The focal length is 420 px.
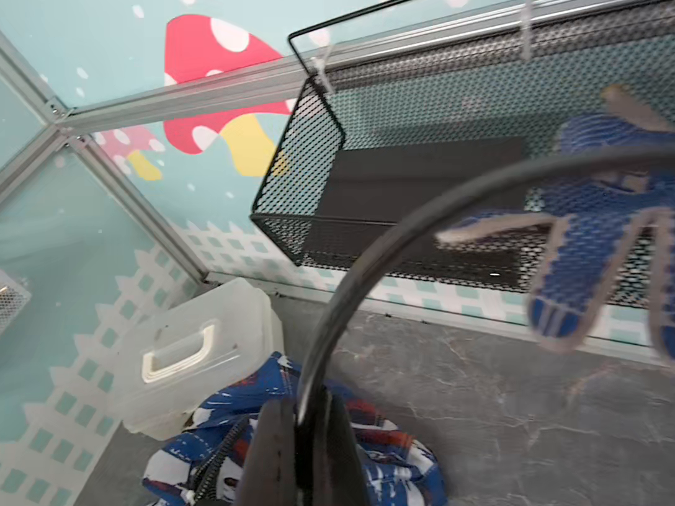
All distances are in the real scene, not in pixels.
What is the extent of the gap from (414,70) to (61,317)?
734 mm

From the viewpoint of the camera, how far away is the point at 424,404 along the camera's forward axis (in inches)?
24.23

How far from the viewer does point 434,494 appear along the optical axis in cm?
53.7

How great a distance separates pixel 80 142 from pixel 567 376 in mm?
836

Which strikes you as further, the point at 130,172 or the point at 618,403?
the point at 130,172

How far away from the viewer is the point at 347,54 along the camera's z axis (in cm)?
39.0

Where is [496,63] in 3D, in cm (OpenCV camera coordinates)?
(13.0, -14.8, 34.8)

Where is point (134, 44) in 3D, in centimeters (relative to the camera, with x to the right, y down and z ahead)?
(-26.9, -25.7, 50.1)

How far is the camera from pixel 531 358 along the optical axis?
23.82 inches

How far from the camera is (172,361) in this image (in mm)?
674

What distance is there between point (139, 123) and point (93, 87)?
9.5cm

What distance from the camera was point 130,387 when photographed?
656mm

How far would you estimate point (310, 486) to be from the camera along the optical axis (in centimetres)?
7.8

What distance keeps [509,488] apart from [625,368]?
198 mm

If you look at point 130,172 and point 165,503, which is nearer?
point 165,503

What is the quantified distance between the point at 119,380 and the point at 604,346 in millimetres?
708

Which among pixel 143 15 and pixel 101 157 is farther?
pixel 101 157

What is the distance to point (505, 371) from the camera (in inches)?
23.87

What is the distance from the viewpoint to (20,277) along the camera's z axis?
0.673 meters

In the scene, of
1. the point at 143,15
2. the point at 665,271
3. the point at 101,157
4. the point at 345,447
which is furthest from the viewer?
the point at 101,157

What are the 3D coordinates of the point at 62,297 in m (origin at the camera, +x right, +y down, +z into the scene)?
(-0.512, 0.077, 0.738)

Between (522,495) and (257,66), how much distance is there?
0.546 m

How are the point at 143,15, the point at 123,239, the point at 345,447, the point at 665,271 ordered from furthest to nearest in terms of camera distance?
1. the point at 123,239
2. the point at 143,15
3. the point at 665,271
4. the point at 345,447
